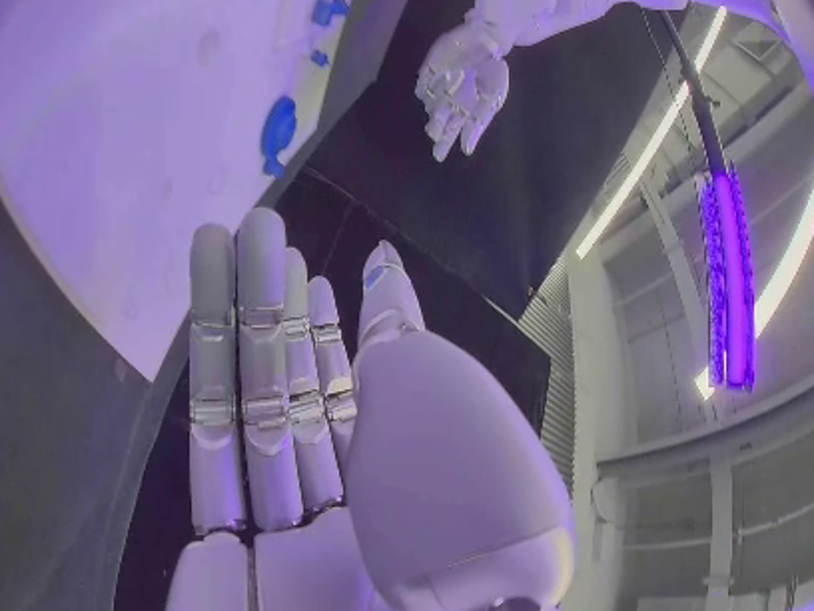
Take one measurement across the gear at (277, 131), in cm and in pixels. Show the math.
Real size ≈ 7.8 cm
Endpoints: (265, 174), (288, 96)
Size in the image = √((288 − 265)² + (174 − 96)²) = 81 px
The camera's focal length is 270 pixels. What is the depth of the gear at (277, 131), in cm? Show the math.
Depth = focal length × real size / size in the image = 270 × 7.8 / 81 = 26.0 cm
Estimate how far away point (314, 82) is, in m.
0.29
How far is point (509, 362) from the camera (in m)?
1.17
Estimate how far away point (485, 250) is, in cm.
114.6
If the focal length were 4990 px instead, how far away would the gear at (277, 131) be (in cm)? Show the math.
Depth = focal length × real size / size in the image = 4990 × 7.8 / 81 = 480.5 cm
